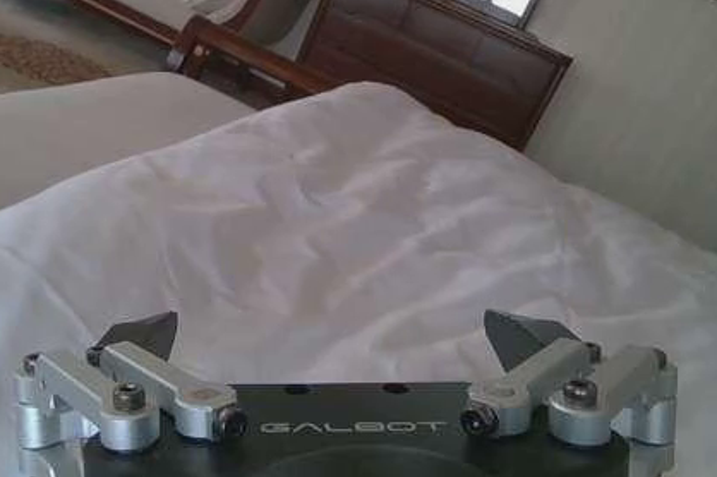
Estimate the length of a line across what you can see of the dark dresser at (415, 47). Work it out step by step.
True size ≈ 110.2 cm
Edge pixels: (318, 9), (548, 100)
Apparent size = √((548 − 318)² + (100 − 9)²) = 247 px
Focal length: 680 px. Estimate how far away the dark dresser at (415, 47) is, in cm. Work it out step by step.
Distance from the camera = focal length × true size ÷ apparent size = 680 × 110.2 ÷ 247 = 303.4 cm
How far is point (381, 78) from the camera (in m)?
3.111
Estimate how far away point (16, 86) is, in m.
2.400
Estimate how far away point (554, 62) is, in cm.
290.0
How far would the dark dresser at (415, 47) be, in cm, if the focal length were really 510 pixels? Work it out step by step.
Distance from the camera = focal length × true size ÷ apparent size = 510 × 110.2 ÷ 247 = 227.5 cm
